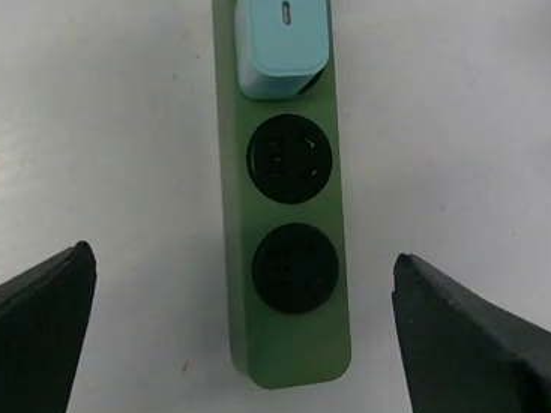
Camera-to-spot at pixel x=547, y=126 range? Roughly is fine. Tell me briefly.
That's 318 millimeters.
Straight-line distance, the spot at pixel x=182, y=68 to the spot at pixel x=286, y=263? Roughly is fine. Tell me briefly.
97 millimeters or so.
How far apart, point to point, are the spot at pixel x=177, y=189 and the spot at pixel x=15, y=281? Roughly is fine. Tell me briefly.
140 millimeters or so.
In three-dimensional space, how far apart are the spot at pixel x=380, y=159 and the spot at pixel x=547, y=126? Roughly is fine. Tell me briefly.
Roughly 103 millimeters.
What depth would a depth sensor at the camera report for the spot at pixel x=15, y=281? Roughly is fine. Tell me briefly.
Approximately 117 millimeters.
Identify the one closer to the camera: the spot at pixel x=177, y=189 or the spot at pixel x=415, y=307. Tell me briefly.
The spot at pixel x=415, y=307 sits closer.
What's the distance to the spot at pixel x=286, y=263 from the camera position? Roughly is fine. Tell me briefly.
The camera is 238 millimeters from the spot at pixel x=286, y=263.
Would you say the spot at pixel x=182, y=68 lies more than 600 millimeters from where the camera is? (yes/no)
no
